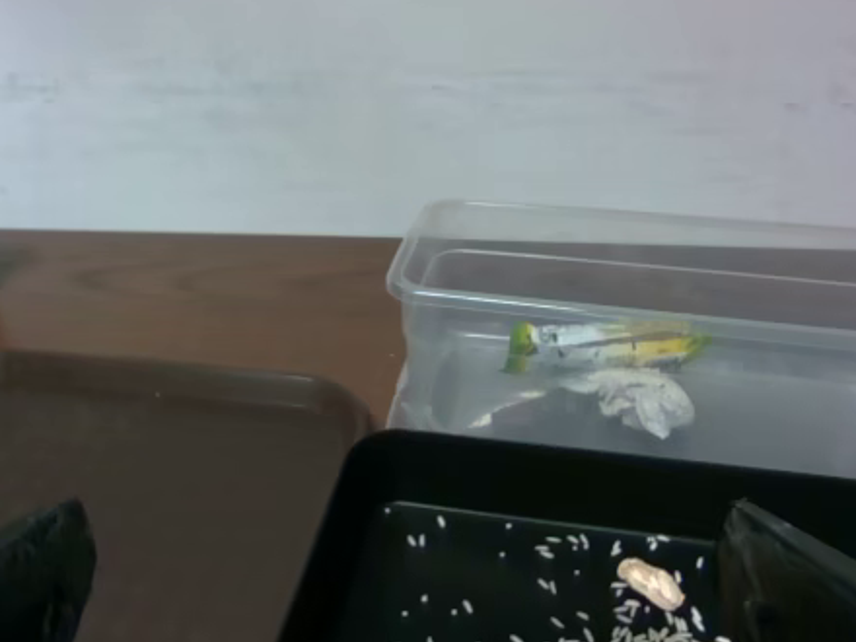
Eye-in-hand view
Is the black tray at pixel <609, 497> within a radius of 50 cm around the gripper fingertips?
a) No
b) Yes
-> b) Yes
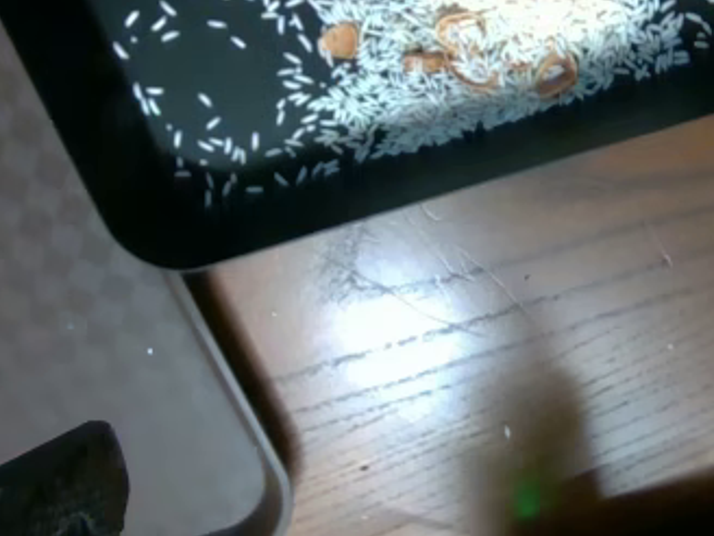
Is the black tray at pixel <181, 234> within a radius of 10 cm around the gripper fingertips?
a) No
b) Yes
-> a) No
